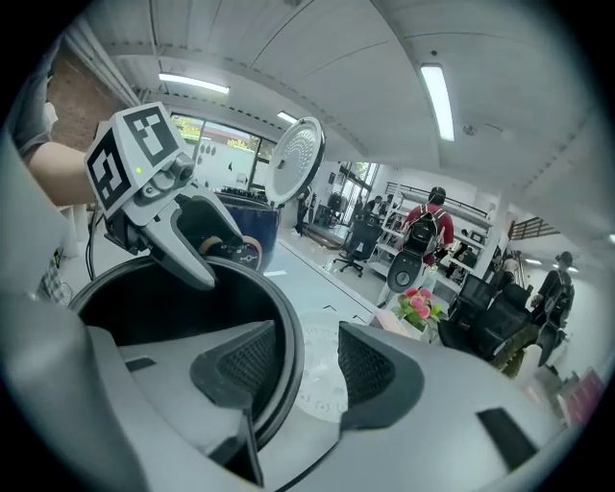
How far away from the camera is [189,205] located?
0.148 m

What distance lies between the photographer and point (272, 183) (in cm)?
44.5

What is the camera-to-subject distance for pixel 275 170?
1.452ft

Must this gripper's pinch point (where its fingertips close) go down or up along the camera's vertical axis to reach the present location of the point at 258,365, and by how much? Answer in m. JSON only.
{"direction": "down", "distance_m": 0.033}

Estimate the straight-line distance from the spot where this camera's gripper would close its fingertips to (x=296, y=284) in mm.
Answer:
360

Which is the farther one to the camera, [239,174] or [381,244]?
[239,174]

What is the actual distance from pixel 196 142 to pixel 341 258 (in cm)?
482.0

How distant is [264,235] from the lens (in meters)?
0.307

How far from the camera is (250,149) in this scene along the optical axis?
3528mm

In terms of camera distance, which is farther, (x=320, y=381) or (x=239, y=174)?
(x=239, y=174)

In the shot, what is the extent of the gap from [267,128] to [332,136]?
1919 millimetres

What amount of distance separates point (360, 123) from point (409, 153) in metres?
1.257

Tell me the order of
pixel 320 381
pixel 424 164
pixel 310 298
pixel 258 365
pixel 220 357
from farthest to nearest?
pixel 424 164 → pixel 310 298 → pixel 320 381 → pixel 258 365 → pixel 220 357

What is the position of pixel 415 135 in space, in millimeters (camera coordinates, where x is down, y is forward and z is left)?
(-2025, 1777, -1886)

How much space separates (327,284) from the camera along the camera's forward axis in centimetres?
50.9

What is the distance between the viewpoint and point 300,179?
0.324 m

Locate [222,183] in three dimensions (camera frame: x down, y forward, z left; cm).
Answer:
(-191.5, 355.0, 244.7)

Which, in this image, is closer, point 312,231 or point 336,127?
point 336,127

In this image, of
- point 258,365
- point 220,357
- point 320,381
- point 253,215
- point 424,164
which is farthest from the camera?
point 424,164

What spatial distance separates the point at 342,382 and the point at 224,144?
488.6cm

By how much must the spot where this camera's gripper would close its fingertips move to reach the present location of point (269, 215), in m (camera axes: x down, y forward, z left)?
(-0.128, 0.197, 0.077)

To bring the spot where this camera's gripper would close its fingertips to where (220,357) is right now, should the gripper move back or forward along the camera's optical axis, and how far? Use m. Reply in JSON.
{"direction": "back", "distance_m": 0.050}

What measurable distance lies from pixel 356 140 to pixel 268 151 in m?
2.546

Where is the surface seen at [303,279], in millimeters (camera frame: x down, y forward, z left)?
(103, 502, 18)

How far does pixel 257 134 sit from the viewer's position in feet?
10.853

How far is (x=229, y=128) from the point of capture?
295.2 cm

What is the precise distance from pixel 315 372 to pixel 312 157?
42.9 cm
